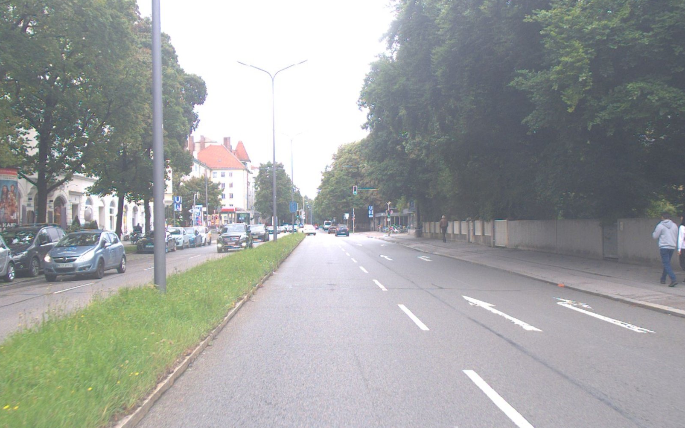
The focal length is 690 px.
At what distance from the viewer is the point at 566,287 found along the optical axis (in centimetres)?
1754

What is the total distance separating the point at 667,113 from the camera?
18.3 meters

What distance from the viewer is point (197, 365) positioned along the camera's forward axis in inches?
296

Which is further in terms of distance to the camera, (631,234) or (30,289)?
(631,234)

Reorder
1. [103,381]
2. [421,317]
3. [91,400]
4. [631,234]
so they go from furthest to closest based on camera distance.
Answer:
[631,234], [421,317], [103,381], [91,400]

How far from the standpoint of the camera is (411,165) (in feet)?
188

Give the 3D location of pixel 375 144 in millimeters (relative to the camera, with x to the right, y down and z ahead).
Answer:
(2764, -5583, 58012)

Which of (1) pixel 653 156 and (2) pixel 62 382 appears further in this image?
(1) pixel 653 156

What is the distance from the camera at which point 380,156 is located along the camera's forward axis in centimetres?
5810

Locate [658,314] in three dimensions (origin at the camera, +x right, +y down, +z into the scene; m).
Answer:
(5.68, 1.72, 12.41)

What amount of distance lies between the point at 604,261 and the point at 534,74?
6.93 metres

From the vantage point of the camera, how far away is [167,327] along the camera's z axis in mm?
7873

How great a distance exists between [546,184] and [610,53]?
29.1ft

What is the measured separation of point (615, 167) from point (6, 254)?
888 inches

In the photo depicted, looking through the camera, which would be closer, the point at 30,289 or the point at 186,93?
the point at 30,289

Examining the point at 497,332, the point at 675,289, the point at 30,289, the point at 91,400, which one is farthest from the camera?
the point at 30,289

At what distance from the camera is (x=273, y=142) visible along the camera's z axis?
130 ft

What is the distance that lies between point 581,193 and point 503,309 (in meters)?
20.5

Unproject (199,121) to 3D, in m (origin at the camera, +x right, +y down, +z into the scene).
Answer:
(-10.83, -6.67, 52.28)

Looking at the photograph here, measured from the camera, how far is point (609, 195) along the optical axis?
2823 centimetres

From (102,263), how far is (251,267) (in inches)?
275

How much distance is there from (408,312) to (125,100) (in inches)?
918

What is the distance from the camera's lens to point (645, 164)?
21.1 meters
